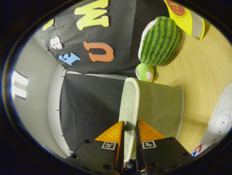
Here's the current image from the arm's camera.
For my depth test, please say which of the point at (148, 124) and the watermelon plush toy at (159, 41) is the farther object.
the watermelon plush toy at (159, 41)
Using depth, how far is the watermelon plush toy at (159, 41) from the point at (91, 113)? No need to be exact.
1.22 meters
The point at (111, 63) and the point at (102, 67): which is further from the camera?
the point at (102, 67)
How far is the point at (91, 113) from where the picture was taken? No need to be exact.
1.09 meters
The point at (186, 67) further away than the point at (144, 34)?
nope
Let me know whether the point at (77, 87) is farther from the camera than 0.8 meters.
yep
